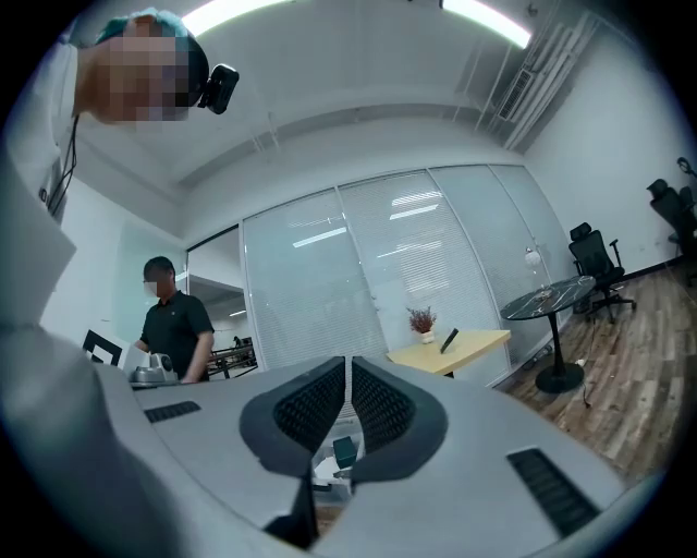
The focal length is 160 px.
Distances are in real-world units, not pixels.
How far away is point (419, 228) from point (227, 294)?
2.80 metres

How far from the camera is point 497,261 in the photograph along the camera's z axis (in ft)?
4.32

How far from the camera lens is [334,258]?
1.45 m

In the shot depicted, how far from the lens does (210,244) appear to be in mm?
1725

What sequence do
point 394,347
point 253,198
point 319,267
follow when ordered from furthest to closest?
1. point 253,198
2. point 319,267
3. point 394,347

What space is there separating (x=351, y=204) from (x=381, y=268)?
72.6 cm

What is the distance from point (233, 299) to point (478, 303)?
3125 millimetres

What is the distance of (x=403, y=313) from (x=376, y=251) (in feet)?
1.93

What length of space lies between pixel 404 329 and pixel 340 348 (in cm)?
55.0

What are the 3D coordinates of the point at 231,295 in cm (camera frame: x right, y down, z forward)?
(-183.4, 28.6, 222.0)

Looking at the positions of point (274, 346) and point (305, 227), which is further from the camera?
point (305, 227)

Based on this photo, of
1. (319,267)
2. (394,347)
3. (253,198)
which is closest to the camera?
(394,347)

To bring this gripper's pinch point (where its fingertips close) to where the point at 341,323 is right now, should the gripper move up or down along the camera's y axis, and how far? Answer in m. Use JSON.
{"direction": "down", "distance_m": 0.324}

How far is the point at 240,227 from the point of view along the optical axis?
5.193 feet

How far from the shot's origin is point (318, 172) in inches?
65.36

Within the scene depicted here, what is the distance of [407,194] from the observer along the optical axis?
1.55 m

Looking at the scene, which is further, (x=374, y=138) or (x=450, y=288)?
(x=374, y=138)

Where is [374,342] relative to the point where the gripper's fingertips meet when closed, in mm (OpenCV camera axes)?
(207, 478, 1164)

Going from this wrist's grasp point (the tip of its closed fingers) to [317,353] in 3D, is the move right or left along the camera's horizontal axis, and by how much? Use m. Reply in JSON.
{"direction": "left", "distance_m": 0.259}

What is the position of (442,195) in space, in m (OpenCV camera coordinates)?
(1.003, -0.882, 1.517)

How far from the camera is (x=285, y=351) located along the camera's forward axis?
1.30 m

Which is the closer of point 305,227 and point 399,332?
point 399,332

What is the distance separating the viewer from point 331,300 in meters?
1.37

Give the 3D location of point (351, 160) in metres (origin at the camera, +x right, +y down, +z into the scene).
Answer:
(0.021, -1.357, 1.668)

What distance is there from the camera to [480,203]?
1462 mm

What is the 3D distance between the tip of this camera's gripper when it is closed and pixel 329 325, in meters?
1.27

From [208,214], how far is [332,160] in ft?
5.71
